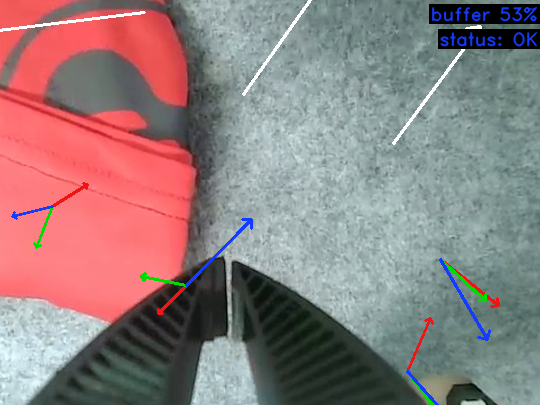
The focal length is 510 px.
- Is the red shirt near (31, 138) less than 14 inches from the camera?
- Yes.
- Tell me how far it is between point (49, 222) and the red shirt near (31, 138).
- 1.2 inches.
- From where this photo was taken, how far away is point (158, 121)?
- 7.1 inches.
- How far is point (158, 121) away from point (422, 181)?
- 4.5 inches.
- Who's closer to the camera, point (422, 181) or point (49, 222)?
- Point (49, 222).
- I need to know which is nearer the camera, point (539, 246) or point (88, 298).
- Point (88, 298).
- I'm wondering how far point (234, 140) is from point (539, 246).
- 5.6 inches.
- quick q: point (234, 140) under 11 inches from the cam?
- Yes.
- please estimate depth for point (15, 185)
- 6.9 inches.
